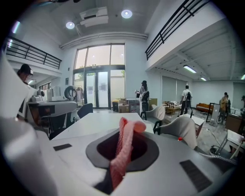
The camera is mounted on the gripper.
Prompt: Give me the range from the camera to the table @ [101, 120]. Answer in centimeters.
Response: 58.8 centimeters from the camera.

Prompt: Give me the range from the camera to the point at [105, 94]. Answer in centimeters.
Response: 345.1 centimeters from the camera.

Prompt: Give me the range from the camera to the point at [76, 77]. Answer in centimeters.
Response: 315.2 centimeters from the camera.

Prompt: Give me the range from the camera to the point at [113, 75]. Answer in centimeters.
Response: 336.2 centimeters from the camera.

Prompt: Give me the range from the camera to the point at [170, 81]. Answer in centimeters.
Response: 343.3 centimeters from the camera.

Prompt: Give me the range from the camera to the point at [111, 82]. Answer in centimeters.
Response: 339.8 centimeters from the camera.

